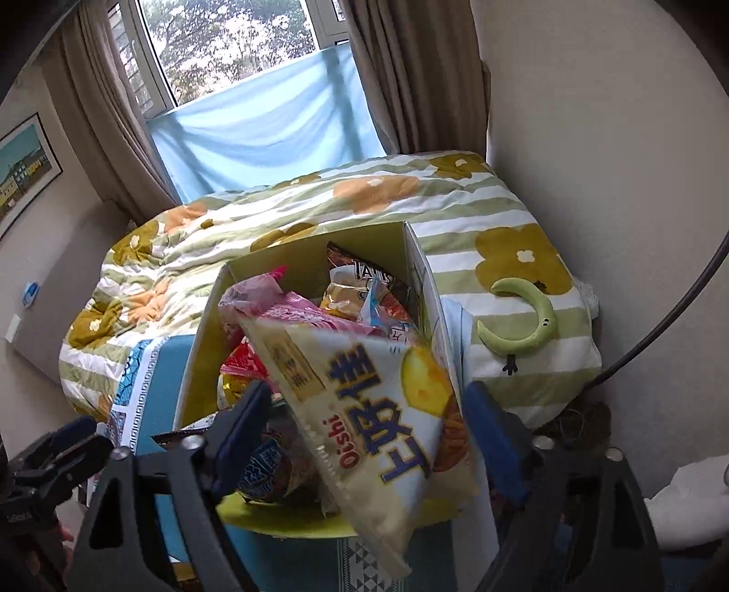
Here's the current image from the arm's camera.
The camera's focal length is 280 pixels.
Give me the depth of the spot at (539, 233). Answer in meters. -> 0.646 meters.
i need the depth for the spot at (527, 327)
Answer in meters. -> 0.519 meters.
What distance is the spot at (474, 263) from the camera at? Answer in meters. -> 0.654 meters.
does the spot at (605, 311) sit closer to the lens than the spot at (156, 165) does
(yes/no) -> Yes.
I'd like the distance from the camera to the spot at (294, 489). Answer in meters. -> 0.178 meters.
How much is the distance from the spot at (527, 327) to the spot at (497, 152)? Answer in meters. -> 0.930 meters.
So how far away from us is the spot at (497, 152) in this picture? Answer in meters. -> 1.013 meters.
